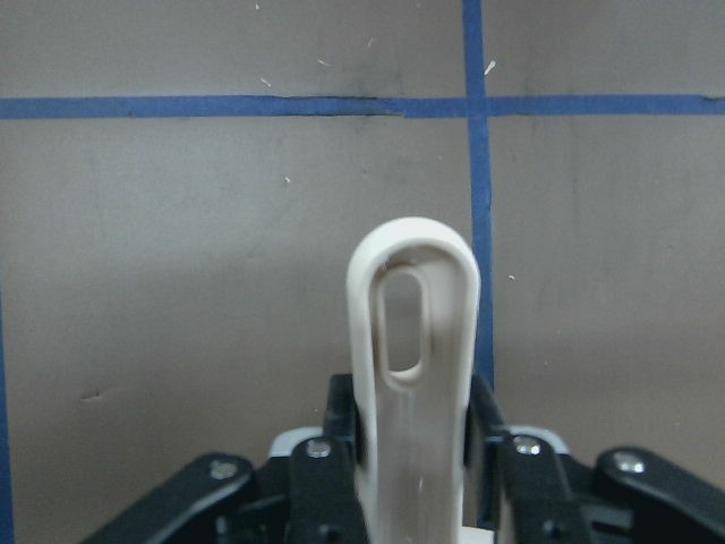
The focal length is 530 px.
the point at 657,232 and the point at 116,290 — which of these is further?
the point at 657,232

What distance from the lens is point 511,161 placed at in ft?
0.88

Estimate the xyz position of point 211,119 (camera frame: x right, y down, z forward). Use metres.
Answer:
(-0.078, -0.073, 0.256)

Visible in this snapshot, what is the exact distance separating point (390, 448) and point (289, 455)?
0.06m

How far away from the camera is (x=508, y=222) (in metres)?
0.27

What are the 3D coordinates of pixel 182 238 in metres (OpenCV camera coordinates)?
(-0.091, -0.016, 0.256)

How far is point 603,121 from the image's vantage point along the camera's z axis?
27.1 centimetres

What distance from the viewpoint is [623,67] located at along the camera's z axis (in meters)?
0.27

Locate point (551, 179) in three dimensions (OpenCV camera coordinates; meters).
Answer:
(0.091, -0.046, 0.270)

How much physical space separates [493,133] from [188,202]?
0.15 m

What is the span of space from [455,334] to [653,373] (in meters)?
0.19

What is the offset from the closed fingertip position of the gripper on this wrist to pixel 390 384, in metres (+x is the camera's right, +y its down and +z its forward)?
(-0.006, -0.005, -0.002)

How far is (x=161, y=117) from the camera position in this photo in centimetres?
25.4

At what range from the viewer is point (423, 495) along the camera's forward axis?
168 millimetres

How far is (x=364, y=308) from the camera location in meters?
0.13

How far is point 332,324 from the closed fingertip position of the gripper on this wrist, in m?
0.11

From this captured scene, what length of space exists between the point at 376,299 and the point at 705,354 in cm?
22.7

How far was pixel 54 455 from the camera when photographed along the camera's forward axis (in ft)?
0.84

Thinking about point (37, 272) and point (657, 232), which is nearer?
point (37, 272)

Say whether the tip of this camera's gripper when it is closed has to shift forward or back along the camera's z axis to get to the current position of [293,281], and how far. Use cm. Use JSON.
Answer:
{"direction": "forward", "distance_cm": 10.2}

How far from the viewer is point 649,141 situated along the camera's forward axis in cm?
27.4

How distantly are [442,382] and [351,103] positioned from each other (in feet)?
0.53

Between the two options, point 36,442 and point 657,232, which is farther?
point 657,232

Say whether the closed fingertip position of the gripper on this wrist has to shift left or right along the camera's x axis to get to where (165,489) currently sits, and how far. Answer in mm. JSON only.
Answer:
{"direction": "left", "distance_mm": 49}

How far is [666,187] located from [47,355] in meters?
0.32
